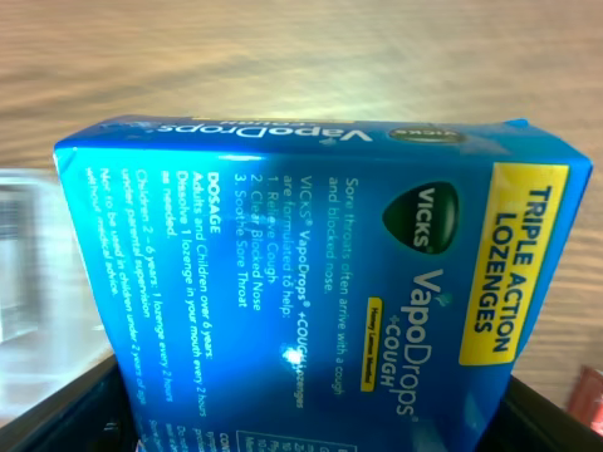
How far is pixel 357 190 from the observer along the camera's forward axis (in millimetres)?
58

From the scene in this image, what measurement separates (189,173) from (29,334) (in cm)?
34.1

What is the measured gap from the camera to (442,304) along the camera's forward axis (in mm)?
64

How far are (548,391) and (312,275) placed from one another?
29.7 cm

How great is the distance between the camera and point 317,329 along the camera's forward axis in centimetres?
6.9

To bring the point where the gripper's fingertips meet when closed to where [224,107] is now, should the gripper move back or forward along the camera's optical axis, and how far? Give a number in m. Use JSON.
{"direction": "forward", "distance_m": 0.196}

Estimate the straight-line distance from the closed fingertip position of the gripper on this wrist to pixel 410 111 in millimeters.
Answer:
228

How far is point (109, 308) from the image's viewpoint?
7.2 cm

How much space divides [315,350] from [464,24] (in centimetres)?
27.5

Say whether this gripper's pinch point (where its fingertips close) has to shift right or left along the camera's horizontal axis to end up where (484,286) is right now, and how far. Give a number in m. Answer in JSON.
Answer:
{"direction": "right", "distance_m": 0.029}

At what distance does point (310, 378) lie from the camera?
7.4 centimetres

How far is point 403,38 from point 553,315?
21.5 cm

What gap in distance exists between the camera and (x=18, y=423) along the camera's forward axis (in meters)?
0.061

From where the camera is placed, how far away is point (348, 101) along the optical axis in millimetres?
282

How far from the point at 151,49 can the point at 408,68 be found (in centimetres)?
18.4

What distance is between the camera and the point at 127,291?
0.230ft

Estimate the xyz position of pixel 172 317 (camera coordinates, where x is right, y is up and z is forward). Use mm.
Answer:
(-23, -16, 71)

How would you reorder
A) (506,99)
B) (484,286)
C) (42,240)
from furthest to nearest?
(42,240), (506,99), (484,286)

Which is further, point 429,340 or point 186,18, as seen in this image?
point 186,18

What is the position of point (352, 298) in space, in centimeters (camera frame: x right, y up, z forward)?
(0.8, -1.2, 6.5)

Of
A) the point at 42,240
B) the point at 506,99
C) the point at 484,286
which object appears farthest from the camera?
the point at 42,240

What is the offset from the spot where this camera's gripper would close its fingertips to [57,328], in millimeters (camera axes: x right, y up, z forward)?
(-191, -46, 221)

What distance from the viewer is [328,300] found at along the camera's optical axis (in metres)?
0.066

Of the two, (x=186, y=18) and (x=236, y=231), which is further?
(x=186, y=18)

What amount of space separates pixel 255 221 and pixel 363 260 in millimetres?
17

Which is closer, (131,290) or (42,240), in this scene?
(131,290)

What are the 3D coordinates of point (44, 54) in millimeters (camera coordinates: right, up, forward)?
(-194, 129, 301)
